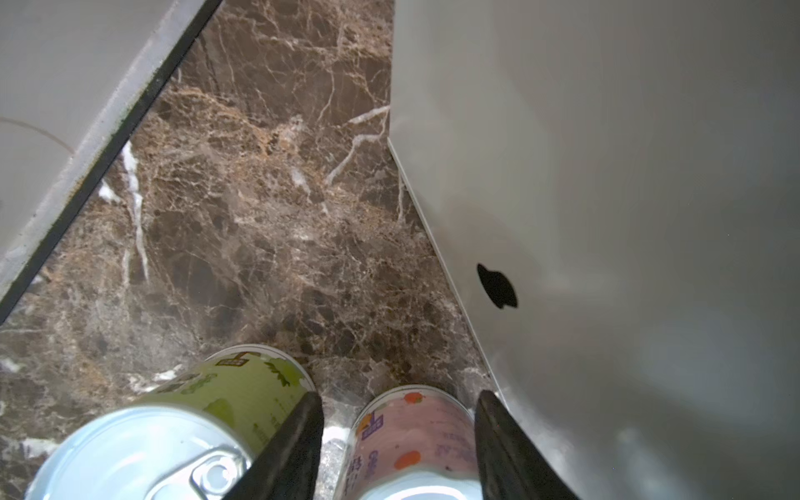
<question>What's the left-right separation from the fingertips to the green can at column 225, row 390, in cm? Digits only. Use signs: + is right.</question>
<answer>-6.1</answer>
<question>In the gripper's frame of reference, is the pink can at column 411, row 436 up or down from the jaws' axis, and how much, in cm? Digits only. Count down as positive.</question>
<answer>1.5</answer>
<question>From where this photo was taken, how far away is the green can at column 225, row 390, in cm? Digits only.</question>
<answer>10.1</answer>
